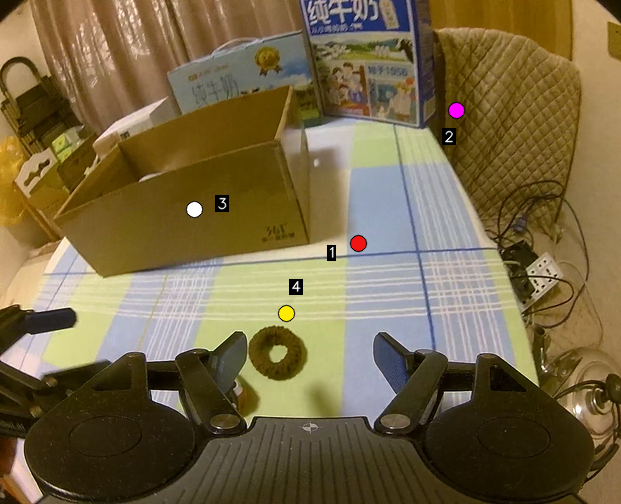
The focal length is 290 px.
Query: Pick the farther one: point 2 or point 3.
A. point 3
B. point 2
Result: B. point 2
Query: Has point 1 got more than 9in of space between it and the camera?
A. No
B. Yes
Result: B. Yes
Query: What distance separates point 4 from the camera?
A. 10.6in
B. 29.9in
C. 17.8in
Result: A. 10.6in
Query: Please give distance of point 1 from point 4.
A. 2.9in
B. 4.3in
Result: B. 4.3in
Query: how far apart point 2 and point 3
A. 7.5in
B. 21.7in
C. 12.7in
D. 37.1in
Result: B. 21.7in
